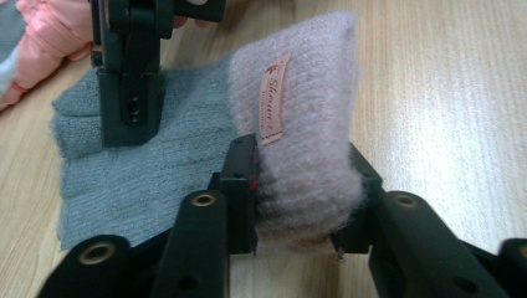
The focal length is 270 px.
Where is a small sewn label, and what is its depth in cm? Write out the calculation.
Pixel: (271, 87)
Opposite edges: (267, 143), (277, 58)
Span in the image = sqrt((277 - 267)^2 + (143 - 58)^2) = 86 px
Real span: about 3.1 cm
Distance = focal length * real span / span in the image = 270 * 3.1 / 86 = 9.7 cm
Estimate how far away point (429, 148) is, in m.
0.114
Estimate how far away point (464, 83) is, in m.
0.120
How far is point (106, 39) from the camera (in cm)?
10.5
